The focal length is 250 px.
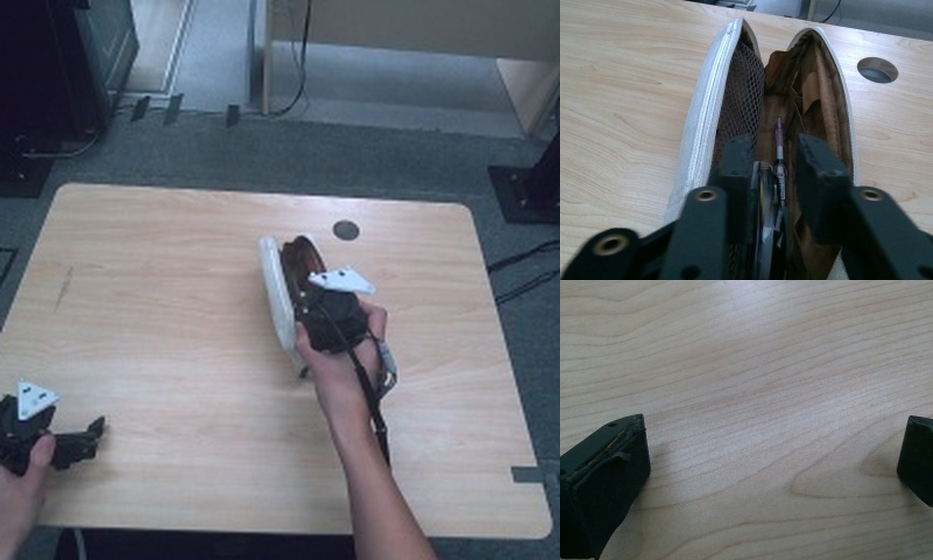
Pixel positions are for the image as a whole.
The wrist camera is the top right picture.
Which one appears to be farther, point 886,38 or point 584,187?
point 886,38

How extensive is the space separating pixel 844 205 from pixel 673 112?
236mm

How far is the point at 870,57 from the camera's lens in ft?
1.072

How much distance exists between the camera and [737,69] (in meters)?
0.195

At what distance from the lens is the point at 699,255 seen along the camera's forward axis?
50 mm

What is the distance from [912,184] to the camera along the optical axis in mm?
223

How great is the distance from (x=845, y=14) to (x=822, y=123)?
68.17 inches

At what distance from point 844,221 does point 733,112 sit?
0.112 meters

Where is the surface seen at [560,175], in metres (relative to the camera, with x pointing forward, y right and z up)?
(0.236, -0.171, -0.033)

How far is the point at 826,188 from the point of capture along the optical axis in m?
0.073

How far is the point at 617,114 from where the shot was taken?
0.910 feet

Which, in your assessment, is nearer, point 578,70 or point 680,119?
point 680,119

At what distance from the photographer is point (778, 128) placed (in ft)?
0.819

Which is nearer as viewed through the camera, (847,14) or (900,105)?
(900,105)

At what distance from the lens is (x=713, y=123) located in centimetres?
12.4

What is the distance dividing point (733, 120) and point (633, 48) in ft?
0.834

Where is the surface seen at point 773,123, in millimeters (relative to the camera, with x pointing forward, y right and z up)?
(265, 29, 18)
